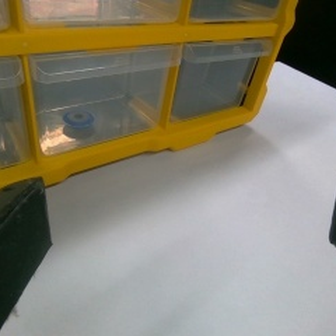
What's nearer the camera in this picture, point (x=265, y=76) or point (x=65, y=245)?
=> point (x=65, y=245)
Answer this for the image: point (x=245, y=184) closer to the camera than point (x=109, y=24)? Write 1 for yes and 0 for no.
=> 0
Need the farther of point (x=253, y=310) and point (x=85, y=150) from the camera.
=> point (x=85, y=150)
How much distance separates the camera from point (x=118, y=165), in m?
=> 0.279m
